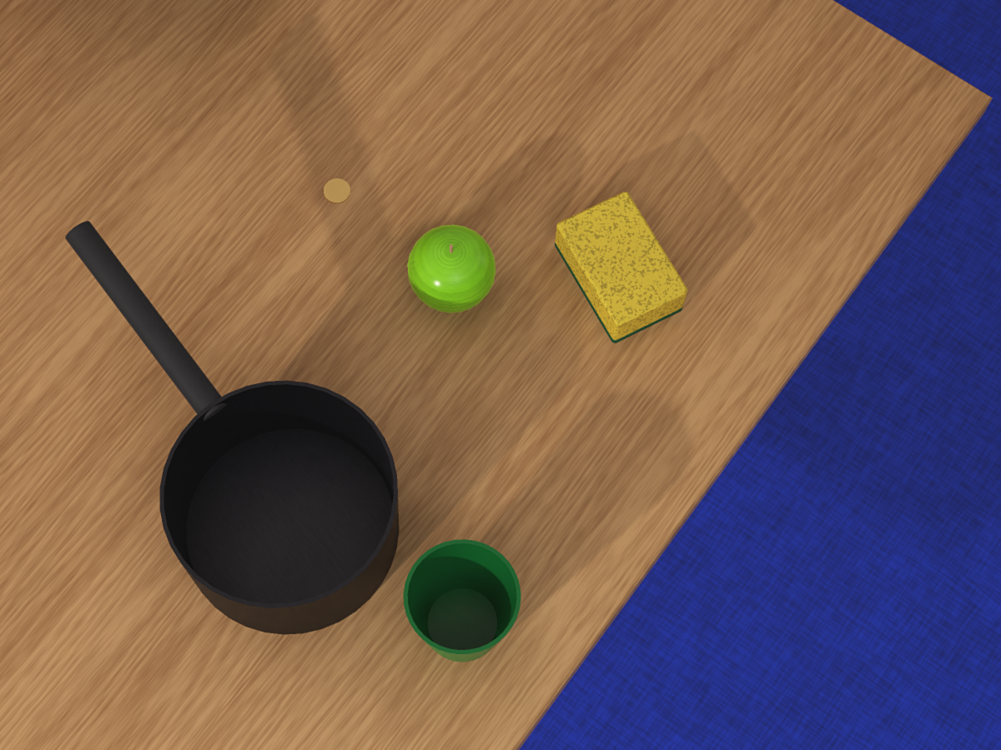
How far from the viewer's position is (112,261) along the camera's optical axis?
1300mm

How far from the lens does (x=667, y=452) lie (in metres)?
1.378

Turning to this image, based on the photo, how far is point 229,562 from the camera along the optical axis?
4.385ft

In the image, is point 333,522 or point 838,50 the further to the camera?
point 838,50

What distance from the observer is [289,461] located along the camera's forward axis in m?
1.366

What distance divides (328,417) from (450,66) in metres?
0.346

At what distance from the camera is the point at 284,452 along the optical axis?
4.490 feet

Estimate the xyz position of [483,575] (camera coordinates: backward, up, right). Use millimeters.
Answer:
(-1301, -148, -13)

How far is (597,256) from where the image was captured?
1.394 meters

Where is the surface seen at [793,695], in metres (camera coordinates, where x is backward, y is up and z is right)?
(-2.085, -0.378, 0.346)

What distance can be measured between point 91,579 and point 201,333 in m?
0.213

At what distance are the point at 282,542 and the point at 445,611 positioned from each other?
5.34 inches

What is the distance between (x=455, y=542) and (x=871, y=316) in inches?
44.84

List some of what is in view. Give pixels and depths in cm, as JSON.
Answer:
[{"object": "coin", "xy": [336, 191], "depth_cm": 145.3}, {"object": "pot", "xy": [265, 482], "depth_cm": 136.0}]

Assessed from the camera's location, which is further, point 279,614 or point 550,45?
point 550,45

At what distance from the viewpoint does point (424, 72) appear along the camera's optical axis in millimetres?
1497

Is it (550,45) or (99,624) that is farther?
(550,45)

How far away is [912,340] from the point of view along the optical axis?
2251mm
